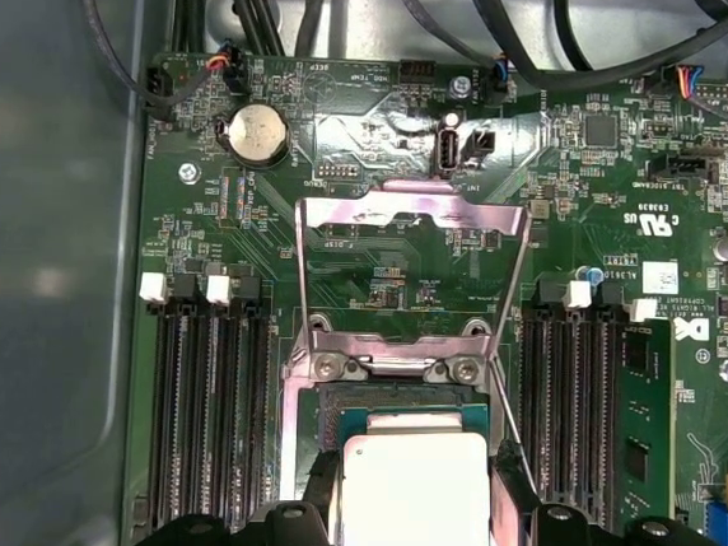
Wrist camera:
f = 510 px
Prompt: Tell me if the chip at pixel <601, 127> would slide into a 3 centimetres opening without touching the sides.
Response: Yes.

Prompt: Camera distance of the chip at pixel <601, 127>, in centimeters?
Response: 18.4

